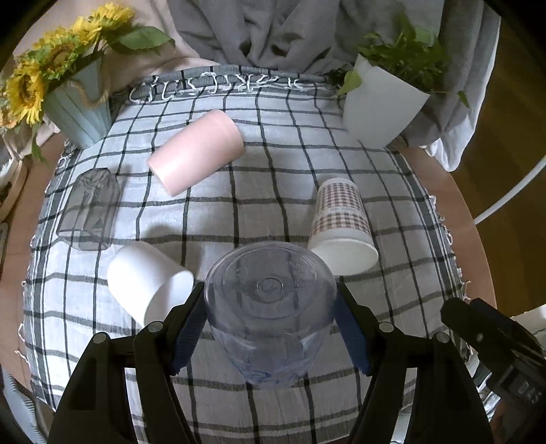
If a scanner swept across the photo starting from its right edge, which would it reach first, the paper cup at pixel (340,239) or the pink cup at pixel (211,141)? the paper cup
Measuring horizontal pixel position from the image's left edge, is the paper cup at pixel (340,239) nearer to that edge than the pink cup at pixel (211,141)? no
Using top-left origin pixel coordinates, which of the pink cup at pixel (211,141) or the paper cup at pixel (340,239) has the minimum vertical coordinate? the pink cup
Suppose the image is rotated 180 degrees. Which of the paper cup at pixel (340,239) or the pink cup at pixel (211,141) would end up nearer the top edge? the paper cup
